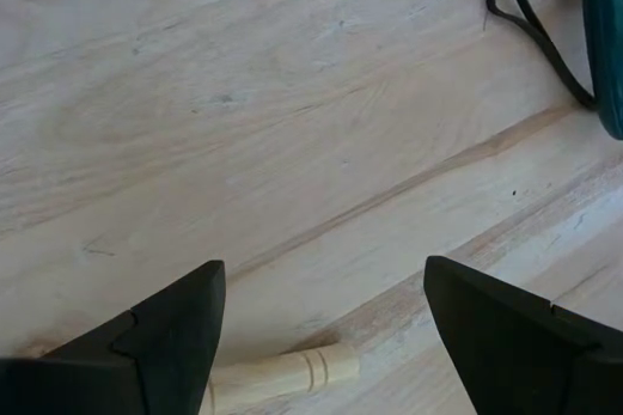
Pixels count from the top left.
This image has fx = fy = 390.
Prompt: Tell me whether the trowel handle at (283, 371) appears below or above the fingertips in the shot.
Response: Below.

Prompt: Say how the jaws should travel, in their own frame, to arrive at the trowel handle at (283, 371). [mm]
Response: Left 11 mm, down 62 mm, forward 27 mm.

